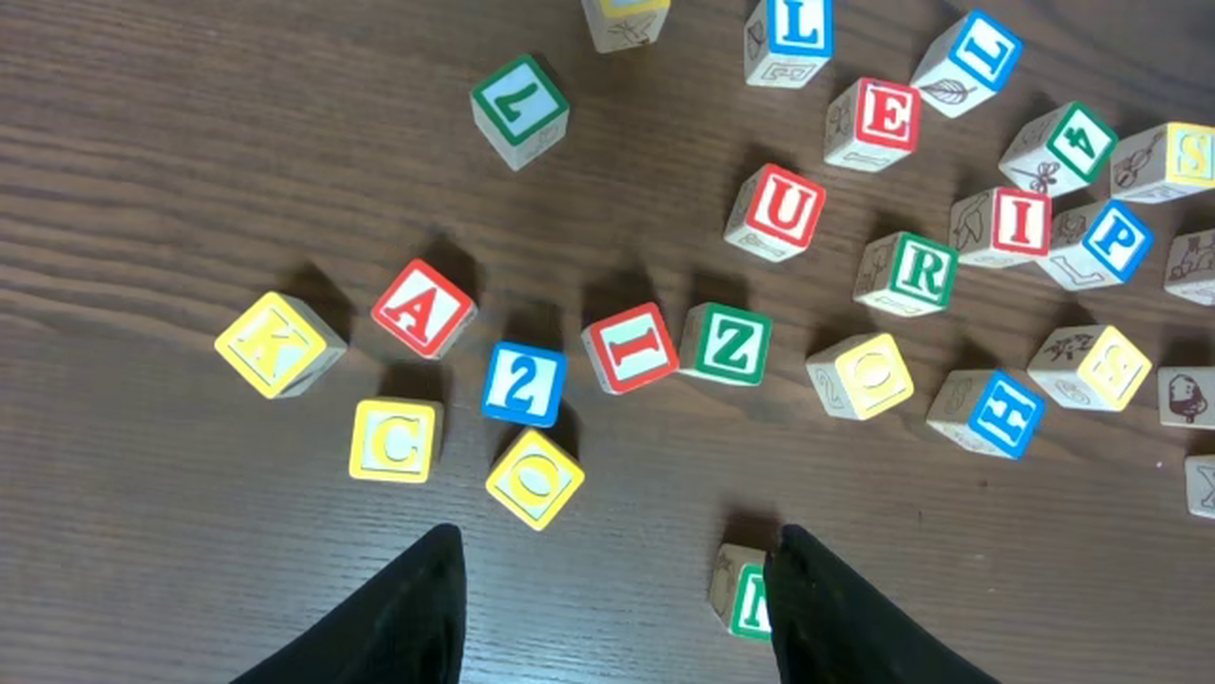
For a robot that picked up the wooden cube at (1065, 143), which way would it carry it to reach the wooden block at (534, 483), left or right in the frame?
Left.
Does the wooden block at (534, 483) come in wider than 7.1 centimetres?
No.
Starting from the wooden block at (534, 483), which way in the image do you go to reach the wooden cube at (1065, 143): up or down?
Up.
